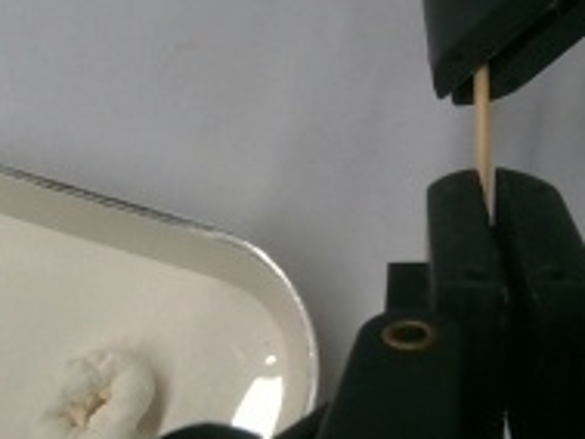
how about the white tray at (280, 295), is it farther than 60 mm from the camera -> Yes
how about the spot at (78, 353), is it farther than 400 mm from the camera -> No
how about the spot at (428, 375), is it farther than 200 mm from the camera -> No
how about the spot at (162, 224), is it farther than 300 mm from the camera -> No
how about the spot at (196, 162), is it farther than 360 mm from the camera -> No
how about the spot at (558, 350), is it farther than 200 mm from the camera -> No
